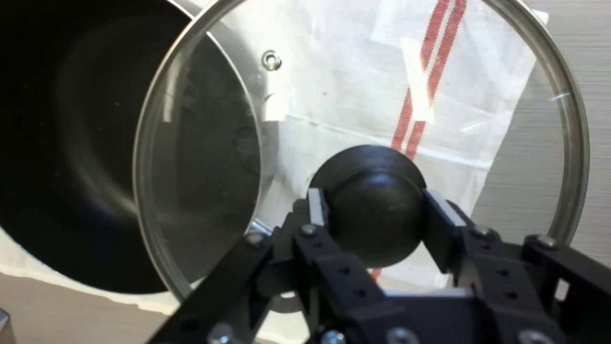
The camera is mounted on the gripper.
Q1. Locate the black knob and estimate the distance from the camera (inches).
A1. x=379, y=221, 6.1 in

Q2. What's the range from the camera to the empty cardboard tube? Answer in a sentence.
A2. I can't tell, because I don't see any empty cardboard tube.

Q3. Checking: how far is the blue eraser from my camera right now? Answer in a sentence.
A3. This photo doesn't show any blue eraser.

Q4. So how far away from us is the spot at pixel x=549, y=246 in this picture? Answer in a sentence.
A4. From where the picture was taken, the spot at pixel x=549, y=246 is about 4.5 in away.

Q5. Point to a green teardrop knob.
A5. I can't spot any green teardrop knob.

